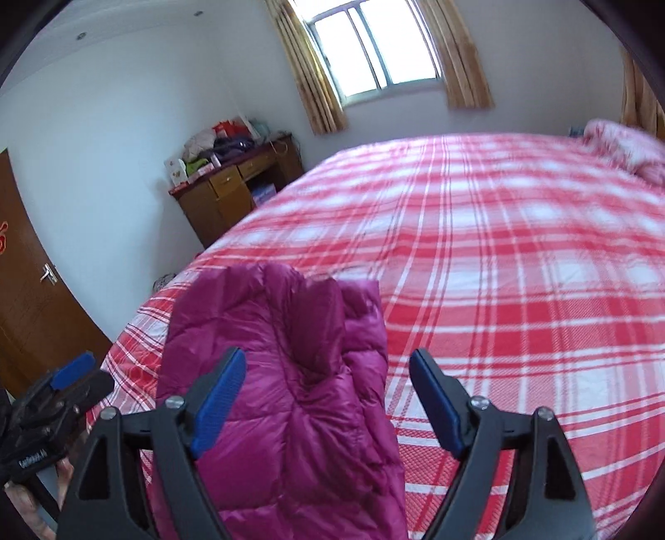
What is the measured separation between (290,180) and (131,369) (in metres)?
2.305

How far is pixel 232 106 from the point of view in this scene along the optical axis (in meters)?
2.166

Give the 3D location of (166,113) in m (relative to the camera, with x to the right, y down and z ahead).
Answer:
(-1.467, -1.572, 1.617)

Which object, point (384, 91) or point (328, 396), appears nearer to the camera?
point (328, 396)

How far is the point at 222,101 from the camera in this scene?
2059 mm

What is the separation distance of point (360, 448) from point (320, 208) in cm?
60.4

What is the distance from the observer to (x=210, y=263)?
601 millimetres

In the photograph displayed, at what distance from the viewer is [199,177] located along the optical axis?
5.230 ft

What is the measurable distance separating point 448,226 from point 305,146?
235.4 cm

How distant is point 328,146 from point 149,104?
5.978 ft

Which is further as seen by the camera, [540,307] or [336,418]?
[540,307]

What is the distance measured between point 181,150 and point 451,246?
2431 mm

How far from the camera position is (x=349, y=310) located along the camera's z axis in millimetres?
237

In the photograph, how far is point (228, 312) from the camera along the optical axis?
24.0cm

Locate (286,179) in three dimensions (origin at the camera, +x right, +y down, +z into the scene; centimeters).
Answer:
(-36.8, -100.7, 230.0)

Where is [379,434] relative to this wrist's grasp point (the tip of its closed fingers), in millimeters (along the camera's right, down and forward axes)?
(34, 61, 13)

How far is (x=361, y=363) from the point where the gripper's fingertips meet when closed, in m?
0.066

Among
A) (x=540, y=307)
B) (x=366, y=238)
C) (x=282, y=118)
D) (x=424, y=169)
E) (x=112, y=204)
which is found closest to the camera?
(x=540, y=307)

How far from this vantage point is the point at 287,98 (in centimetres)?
201.6

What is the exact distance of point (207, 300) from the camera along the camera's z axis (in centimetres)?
25.8

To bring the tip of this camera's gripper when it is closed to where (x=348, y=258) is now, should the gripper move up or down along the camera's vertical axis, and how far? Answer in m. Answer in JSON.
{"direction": "up", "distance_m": 0.078}

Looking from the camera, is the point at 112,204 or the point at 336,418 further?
the point at 112,204

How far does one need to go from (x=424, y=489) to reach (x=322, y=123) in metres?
2.455

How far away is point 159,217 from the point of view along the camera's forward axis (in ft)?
5.947

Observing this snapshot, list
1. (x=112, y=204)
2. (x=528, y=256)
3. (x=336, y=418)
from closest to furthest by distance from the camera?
1. (x=336, y=418)
2. (x=528, y=256)
3. (x=112, y=204)

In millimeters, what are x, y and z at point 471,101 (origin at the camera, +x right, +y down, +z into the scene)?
(1073, -1331, 1278)

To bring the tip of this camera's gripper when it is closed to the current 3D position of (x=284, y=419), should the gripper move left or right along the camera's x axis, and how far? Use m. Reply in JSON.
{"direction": "left", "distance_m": 0.028}
